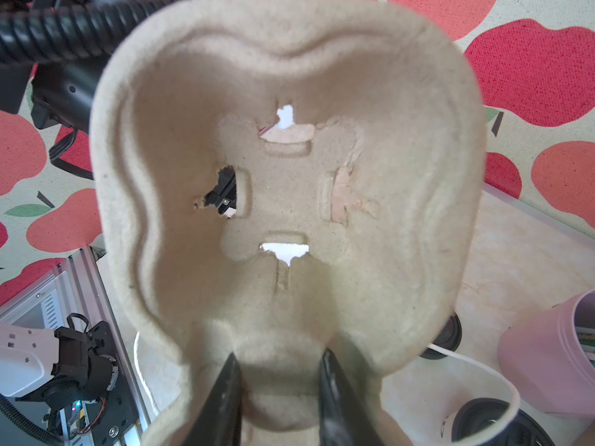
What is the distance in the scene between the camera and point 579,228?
494mm

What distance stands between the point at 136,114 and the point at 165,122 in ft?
0.033

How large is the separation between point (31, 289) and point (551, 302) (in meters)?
1.013

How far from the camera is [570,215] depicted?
493 millimetres

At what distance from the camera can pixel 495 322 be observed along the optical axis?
438 mm

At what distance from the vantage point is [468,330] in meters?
0.437

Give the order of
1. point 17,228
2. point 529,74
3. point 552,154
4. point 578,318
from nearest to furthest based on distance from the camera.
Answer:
point 578,318, point 529,74, point 552,154, point 17,228

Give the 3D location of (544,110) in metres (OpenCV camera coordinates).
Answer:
(0.371, -0.159, 0.428)

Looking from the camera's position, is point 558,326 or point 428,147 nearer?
point 428,147

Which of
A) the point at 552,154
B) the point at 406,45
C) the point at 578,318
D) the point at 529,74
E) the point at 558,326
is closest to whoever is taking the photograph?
the point at 406,45

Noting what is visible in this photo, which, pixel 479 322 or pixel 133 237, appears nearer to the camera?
pixel 133 237

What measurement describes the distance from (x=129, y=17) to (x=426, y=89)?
0.085m

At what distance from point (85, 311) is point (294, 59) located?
0.680 metres

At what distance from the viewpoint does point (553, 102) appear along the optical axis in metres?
0.415

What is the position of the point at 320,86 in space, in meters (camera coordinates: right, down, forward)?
(0.007, -0.037, 0.077)

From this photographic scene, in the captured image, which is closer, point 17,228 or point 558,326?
point 558,326

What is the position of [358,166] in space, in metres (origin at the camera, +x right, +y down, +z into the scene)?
(0.024, -0.021, 0.107)

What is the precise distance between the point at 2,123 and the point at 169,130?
55.7 centimetres

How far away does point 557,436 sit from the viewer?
370 millimetres

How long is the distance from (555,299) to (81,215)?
2.964 feet

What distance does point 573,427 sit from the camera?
373mm

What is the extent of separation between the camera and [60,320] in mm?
528

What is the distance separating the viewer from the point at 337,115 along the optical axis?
9.6 centimetres
